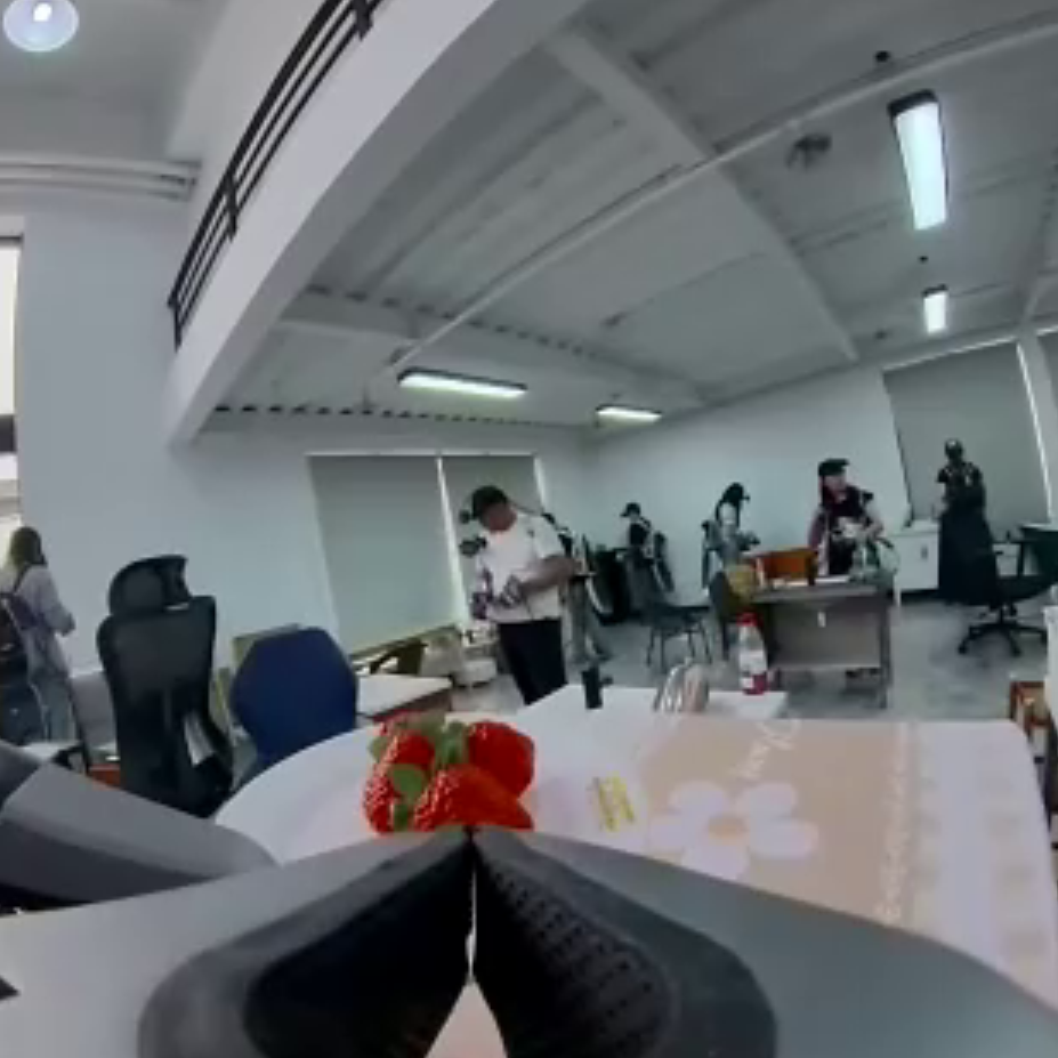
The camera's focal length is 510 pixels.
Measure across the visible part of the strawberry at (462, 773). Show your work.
Actual size ≈ 5.6 cm
Opposite edges: (367, 776), (531, 772)
Size in the image = √((531 - 367)² + (776 - 772)²) = 164 px
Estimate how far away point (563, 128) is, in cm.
170.2
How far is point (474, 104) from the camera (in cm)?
153.7
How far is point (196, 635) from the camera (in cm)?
160.7
